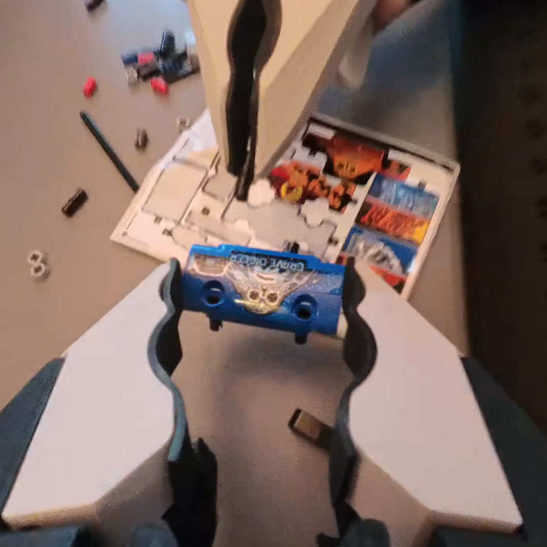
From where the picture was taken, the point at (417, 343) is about 0.095 metres away.
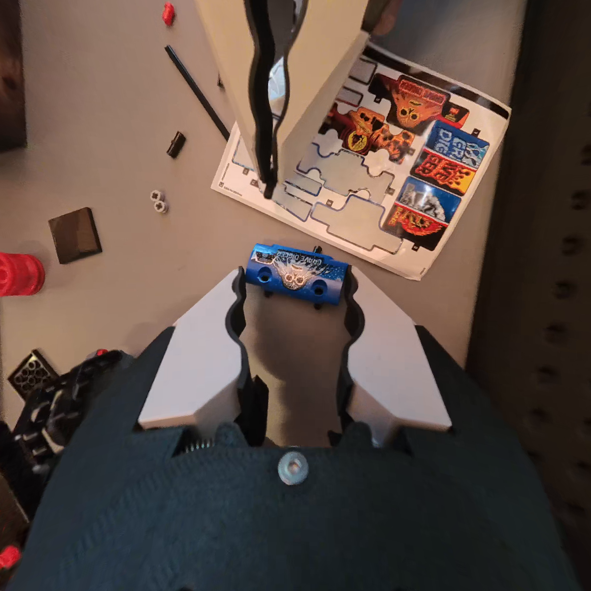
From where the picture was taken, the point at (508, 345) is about 0.129 metres away.
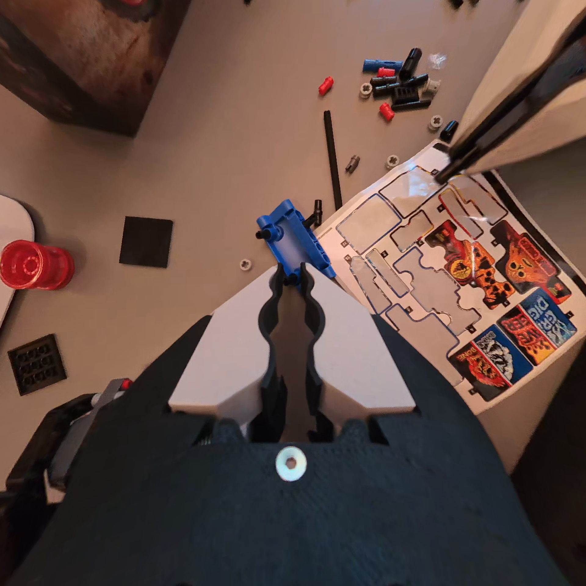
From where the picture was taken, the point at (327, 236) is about 0.155 metres away.
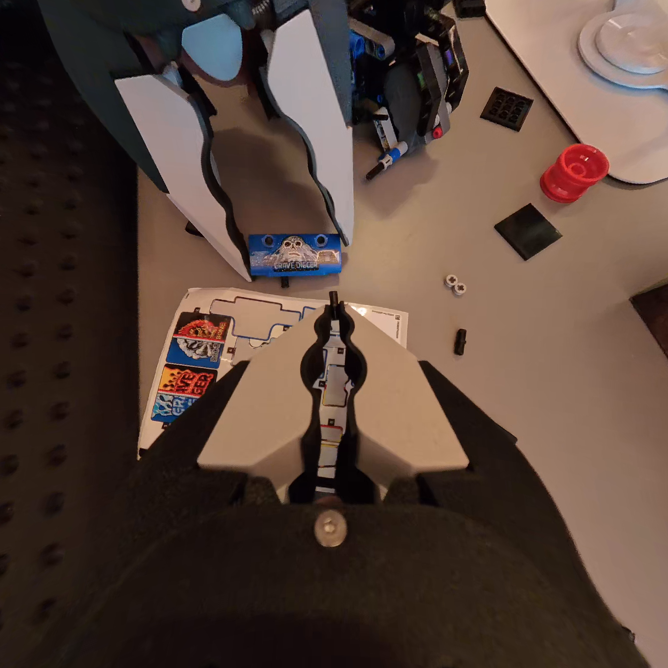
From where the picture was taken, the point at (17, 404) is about 0.147 metres away.
